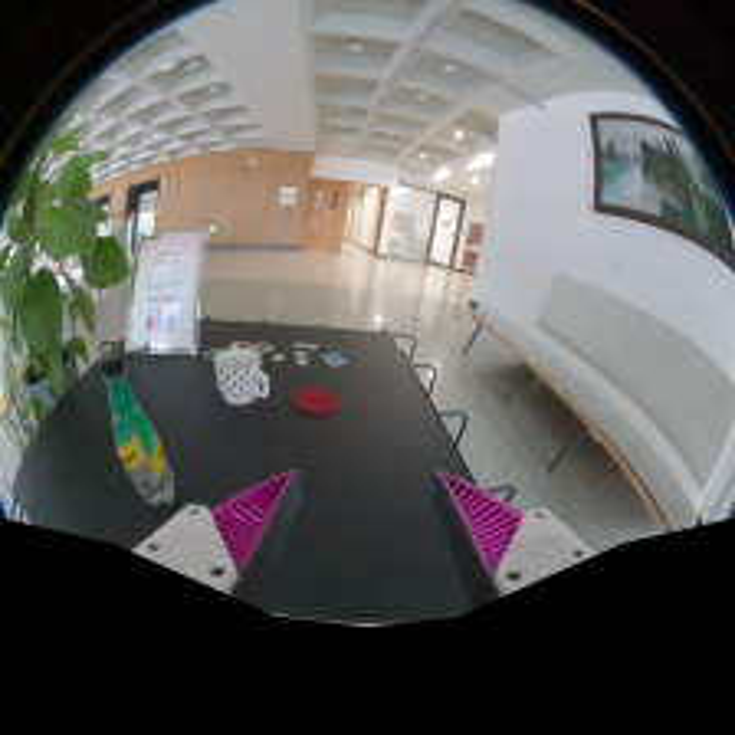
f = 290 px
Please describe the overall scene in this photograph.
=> The photograph shows a dark table in a bright indoor lobby, with a green bottle, a spotted white mug, a red disc and an upright sign on it. A leafy plant stands to the left, while a pale upholstered bench and a framed picture are on the right. Two gripper fingers with magenta ribbing extend into the foreground.
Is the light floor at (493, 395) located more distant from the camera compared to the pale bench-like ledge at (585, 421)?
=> Yep
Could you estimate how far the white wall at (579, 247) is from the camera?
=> The camera is 1.647 m from the white wall at (579, 247).
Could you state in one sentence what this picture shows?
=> The picture shows a wide-angle view of a two-fingered gripper above a dark table bearing several small objects in a spacious lobby.
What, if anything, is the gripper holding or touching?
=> The gripper does not appear to be holding anything.
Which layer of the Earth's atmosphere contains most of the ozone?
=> The stratosphere
